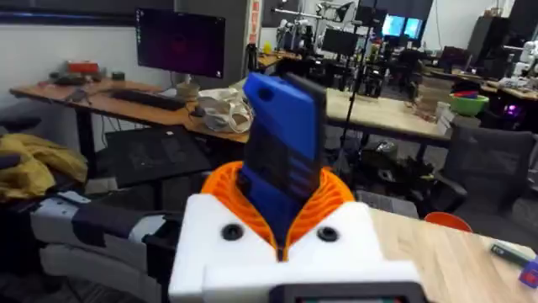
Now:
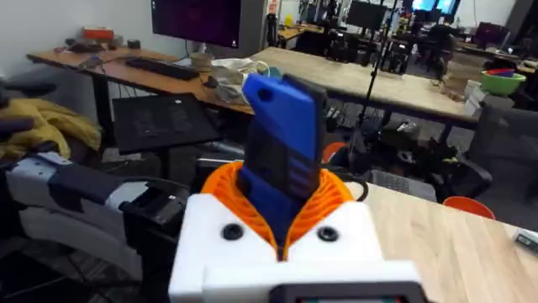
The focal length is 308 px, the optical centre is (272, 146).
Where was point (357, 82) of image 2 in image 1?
[337, 107]
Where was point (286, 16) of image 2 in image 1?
[264, 43]
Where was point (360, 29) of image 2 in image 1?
[335, 55]
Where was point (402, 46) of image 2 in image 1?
[376, 72]
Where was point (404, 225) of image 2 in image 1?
[391, 242]
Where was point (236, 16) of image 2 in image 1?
[220, 48]
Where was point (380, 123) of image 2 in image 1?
[360, 144]
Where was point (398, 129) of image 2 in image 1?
[377, 149]
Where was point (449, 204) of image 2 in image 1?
[430, 220]
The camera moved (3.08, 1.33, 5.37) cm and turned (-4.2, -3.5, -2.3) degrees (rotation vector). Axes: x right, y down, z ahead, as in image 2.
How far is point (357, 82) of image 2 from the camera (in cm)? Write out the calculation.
In image 1: (337, 107)
Lens distortion: small
With the camera's turn undone = (337, 107) rotated by (4.2, 3.5, 2.3) degrees = (360, 86)
Shift in y = 86 - 82 = 4 px, too small to triangulate
Estimated depth: about 216.5 cm
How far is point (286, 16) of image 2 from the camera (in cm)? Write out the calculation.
In image 1: (264, 43)
Lens distortion: small
With the camera's turn undone = (264, 43) rotated by (4.2, 3.5, 2.3) degrees = (288, 17)
Shift in x = 288 - 286 = 2 px, too small to triangulate
Estimated depth: about 439.0 cm
